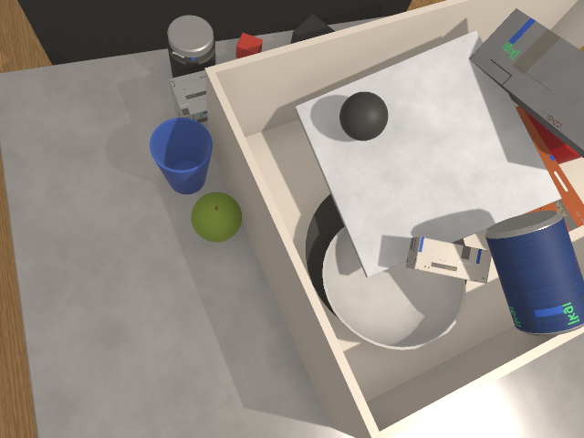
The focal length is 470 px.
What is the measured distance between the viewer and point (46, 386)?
0.53 metres

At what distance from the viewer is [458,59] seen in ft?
1.92

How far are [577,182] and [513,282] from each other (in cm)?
35.1

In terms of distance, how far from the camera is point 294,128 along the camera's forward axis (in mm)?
681

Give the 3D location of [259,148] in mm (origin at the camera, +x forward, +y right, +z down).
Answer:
(663, -45, -99)

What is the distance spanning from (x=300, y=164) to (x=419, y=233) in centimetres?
19.7

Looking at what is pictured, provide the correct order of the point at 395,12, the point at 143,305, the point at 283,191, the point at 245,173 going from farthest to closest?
the point at 395,12
the point at 283,191
the point at 143,305
the point at 245,173

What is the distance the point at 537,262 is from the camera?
0.45 meters

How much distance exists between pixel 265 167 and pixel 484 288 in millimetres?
342

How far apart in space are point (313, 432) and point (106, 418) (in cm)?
23.7

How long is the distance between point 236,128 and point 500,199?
1.046ft

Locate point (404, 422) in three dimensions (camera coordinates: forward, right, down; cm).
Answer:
(41.1, 9.8, 17.7)

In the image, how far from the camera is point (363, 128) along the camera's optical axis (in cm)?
53.5

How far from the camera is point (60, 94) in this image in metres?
0.65

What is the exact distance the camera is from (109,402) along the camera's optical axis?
1.760 feet

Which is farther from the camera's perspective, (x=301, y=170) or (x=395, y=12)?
(x=395, y=12)

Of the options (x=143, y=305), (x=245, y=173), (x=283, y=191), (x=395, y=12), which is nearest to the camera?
(x=245, y=173)

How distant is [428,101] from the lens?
58.0 centimetres

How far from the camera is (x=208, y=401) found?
21.71 inches

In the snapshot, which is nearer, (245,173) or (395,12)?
(245,173)

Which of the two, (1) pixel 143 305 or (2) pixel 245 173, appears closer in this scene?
(2) pixel 245 173

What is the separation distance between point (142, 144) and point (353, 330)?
1.220ft

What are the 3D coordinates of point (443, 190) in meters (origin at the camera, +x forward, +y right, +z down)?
(0.564, 0.181, -0.034)
